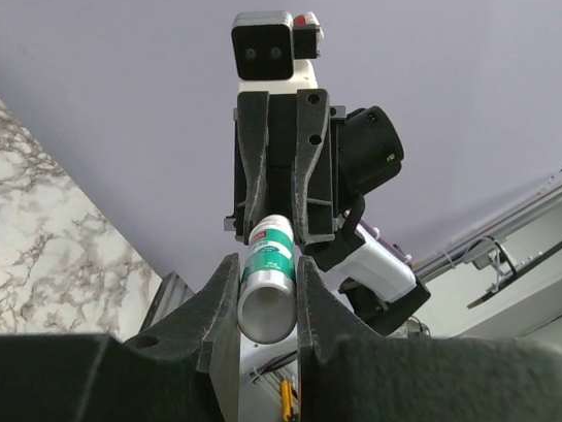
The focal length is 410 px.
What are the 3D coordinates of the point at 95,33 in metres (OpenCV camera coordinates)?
(-0.319, -0.305, 0.698)

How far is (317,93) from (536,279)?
3368 mm

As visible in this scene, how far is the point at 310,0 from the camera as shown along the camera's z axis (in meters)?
0.675

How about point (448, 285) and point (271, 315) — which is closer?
point (271, 315)

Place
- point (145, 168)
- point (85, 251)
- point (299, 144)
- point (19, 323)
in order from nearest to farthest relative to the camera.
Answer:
1. point (299, 144)
2. point (19, 323)
3. point (85, 251)
4. point (145, 168)

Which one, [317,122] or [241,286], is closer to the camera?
[241,286]

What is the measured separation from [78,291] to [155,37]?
440 millimetres

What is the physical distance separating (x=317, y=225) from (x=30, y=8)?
2.303 ft

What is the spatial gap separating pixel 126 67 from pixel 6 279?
16.03 inches

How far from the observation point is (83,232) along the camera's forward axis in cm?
69.1

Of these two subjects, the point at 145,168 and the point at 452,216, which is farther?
the point at 452,216

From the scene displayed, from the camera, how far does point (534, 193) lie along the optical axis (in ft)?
2.700

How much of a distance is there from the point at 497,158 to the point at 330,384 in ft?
2.901

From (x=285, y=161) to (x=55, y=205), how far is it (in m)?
0.544

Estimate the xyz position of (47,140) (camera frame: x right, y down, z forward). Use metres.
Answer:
(-0.425, -0.128, 0.741)

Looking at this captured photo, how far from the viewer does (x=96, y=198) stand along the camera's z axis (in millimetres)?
786

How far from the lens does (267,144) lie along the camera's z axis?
0.265 meters

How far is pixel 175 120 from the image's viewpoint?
758 mm

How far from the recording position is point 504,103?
75.1 cm

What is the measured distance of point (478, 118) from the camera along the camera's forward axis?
0.760 meters

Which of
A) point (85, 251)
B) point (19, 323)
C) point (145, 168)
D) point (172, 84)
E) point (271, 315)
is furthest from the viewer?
point (145, 168)

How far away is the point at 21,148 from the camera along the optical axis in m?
0.672

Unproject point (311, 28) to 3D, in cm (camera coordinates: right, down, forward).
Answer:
(2.2, -13.0, 28.7)
